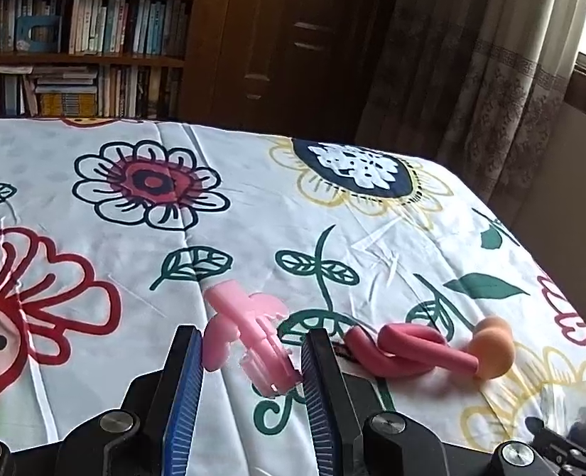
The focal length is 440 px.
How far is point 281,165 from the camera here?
0.480 meters

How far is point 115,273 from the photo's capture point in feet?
0.956

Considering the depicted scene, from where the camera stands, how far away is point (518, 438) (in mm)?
259

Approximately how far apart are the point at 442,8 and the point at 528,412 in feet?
5.003

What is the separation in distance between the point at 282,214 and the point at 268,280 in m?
0.097

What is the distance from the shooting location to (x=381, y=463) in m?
0.072

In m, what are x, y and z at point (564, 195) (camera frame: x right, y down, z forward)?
(0.860, -0.124, 1.181)

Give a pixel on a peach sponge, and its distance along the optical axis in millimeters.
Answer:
(494,346), 288 millimeters

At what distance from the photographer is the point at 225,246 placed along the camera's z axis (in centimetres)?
34.8

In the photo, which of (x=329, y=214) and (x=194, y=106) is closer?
(x=329, y=214)

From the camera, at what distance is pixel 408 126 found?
1.633 metres

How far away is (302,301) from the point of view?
1.050ft

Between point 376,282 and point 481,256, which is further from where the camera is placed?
point 481,256

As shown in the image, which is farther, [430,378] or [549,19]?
[549,19]

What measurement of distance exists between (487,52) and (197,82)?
1090 mm

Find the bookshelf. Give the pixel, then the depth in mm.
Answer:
(7, 21), 1148 mm

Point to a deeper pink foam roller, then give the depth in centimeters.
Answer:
[405, 352], 27.7 centimeters

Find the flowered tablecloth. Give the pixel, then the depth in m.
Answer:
[135, 256], 0.310 m

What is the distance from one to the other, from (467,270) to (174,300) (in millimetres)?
286

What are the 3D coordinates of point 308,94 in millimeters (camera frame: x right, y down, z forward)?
(76, -626, 1848)

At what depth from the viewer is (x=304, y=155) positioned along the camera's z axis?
51.3 centimetres
